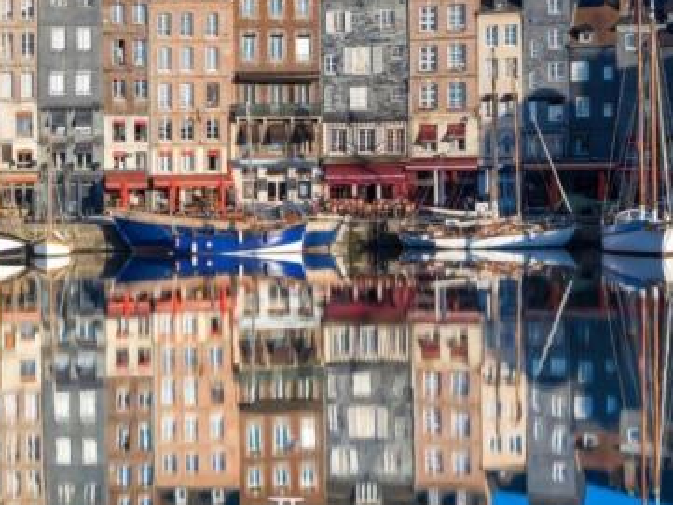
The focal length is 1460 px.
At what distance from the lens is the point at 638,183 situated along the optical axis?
72721 mm

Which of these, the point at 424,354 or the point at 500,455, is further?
the point at 424,354

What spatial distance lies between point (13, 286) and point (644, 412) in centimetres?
3051

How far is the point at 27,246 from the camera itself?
63.0 meters

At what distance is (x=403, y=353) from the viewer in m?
30.4

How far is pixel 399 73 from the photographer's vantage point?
253 ft

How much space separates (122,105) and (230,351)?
46077 mm

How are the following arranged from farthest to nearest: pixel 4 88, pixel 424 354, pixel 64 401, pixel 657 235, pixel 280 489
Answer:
pixel 4 88 > pixel 657 235 > pixel 424 354 > pixel 64 401 > pixel 280 489

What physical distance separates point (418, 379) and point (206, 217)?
131 ft

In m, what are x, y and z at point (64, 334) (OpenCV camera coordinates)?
(-6.39, 1.94, 33.95)

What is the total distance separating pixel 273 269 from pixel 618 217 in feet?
49.4

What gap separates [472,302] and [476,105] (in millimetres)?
36972

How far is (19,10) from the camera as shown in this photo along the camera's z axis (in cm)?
7360

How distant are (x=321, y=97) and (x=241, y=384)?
51171mm

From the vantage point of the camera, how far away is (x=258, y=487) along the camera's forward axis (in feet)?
61.1

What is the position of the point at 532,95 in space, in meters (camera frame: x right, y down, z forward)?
(10.08, -8.10, 76.40)

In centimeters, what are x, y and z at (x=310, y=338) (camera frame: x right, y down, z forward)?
(-59, 194, 3304)

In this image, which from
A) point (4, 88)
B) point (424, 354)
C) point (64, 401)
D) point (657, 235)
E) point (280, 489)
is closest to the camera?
point (280, 489)

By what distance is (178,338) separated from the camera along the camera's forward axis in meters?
33.6

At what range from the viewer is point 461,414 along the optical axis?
23.3 meters

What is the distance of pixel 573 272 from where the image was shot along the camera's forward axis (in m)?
51.6

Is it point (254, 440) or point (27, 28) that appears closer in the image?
point (254, 440)

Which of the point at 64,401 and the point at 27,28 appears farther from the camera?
the point at 27,28
